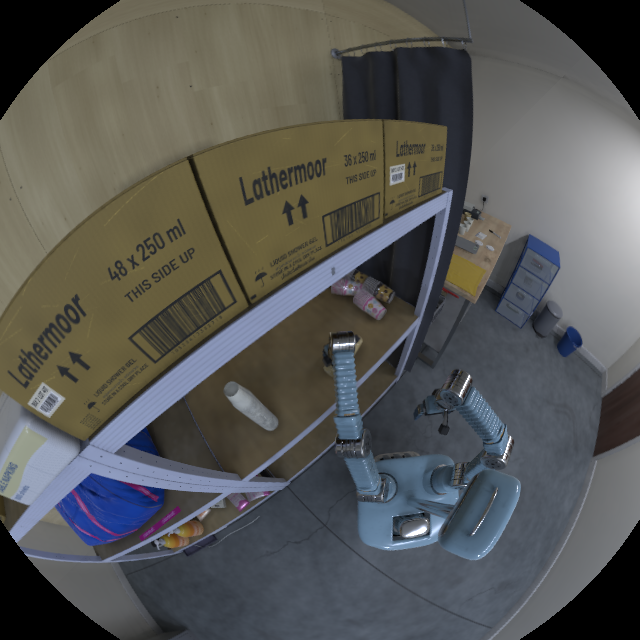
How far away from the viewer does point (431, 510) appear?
0.494m

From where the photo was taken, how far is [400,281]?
3.690 feet

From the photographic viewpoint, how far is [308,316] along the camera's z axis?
3.891ft

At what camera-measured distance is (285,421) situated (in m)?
0.842

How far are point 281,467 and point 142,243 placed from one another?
1.546 m

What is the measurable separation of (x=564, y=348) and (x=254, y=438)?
3.005 meters

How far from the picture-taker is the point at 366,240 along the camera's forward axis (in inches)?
17.08

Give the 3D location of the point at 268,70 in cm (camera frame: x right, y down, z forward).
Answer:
(-17.8, -86.5, 42.6)

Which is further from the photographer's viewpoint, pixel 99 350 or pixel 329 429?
pixel 329 429

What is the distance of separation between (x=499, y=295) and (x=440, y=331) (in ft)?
4.256

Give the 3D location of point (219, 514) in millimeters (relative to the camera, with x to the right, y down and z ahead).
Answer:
(-699, 1352, 1057)

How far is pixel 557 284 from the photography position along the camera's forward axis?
146.0 cm

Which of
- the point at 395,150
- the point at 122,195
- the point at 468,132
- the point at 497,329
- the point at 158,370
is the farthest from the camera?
the point at 497,329

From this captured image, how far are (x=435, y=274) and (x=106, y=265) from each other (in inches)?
44.32

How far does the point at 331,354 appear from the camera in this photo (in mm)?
663

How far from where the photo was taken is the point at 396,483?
808 mm

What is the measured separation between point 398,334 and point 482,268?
2.692 feet

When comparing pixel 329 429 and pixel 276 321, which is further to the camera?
pixel 329 429

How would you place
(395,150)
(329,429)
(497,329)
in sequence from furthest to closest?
(497,329), (329,429), (395,150)

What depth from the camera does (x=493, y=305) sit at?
81.78 inches

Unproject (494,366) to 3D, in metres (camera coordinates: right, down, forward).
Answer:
(1.612, 0.430, 1.637)

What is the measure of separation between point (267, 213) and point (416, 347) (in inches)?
53.90

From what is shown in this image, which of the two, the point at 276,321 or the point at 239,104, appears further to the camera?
the point at 239,104
